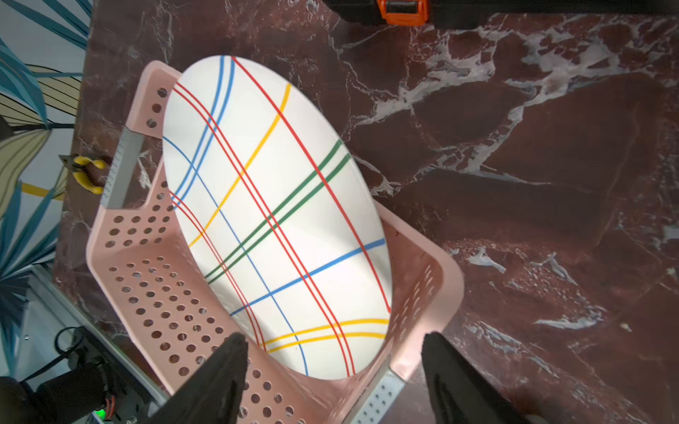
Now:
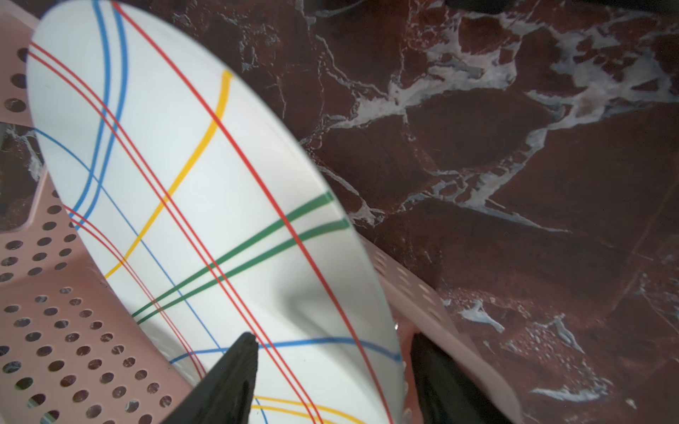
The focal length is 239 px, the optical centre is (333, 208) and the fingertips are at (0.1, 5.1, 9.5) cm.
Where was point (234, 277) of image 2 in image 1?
[284, 223]
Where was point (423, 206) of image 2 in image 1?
[430, 176]
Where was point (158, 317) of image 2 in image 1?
[223, 277]
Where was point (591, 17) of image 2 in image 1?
[548, 21]
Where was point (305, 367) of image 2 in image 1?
[331, 287]
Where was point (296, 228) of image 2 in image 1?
[324, 174]
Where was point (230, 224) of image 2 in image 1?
[283, 182]
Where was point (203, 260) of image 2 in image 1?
[263, 214]
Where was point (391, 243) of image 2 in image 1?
[407, 207]
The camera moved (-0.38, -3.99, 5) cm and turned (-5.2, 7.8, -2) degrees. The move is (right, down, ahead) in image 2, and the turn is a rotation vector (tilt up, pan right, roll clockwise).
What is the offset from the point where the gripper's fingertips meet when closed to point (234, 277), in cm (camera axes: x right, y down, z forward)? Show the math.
Same point in image 1: (284, 223)
Lens distortion: small
Corrected for the turn = (284, 223) rotated by (5.2, -7.8, 2) degrees = (249, 199)
Disparity in y = 199 − 277 = -78 px
Pixels from centre = 199 − 208 = -9 px
Depth = (focal length × move down − pixels from centre × move ahead) ÷ disparity = (239 × (-3.99) − (-9) × 5) ÷ (-78) = (-953.61 − (-45)) ÷ (-78) = -908.61 ÷ (-78) = 11.6 cm
Right of the camera ≈ -4.9 cm
Down from the camera ≈ 3.2 cm
Offset = (right, down, depth) − fingertips = (-4.9, 3.2, 11.6) − (0.1, 5.1, 9.5) = (-5.0, -1.9, 2.1) cm
Would the fingertips close on that exact spot? no
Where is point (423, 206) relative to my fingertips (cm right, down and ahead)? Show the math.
Same point in image 1: (430, 176)
Lens distortion: small
Corrected for the turn = (430, 176) rotated by (5.2, -7.8, 2) degrees = (396, 158)
Disparity in y = 158 − 206 = -48 px
Pixels from centre = 158 − 208 = -50 px
Depth = (focal length × move down − pixels from centre × move ahead) ÷ disparity = (239 × (-3.99) − (-50) × 5) ÷ (-48) = (-953.61 − (-250)) ÷ (-48) = -703.61 ÷ (-48) = 14.7 cm
Right of the camera = (x − centre x) × depth ÷ focal length = (423 − 333) × 14.7 ÷ 239 = 5.5 cm
Down from the camera = (y − centre y) × depth ÷ focal length = (206 − 208) × 14.7 ÷ 239 = -0.1 cm
Offset = (right, down, depth) − fingertips = (5.5, -0.1, 14.7) − (0.1, 5.1, 9.5) = (5.4, -5.2, 5.2) cm
Would the fingertips close on that exact spot? no
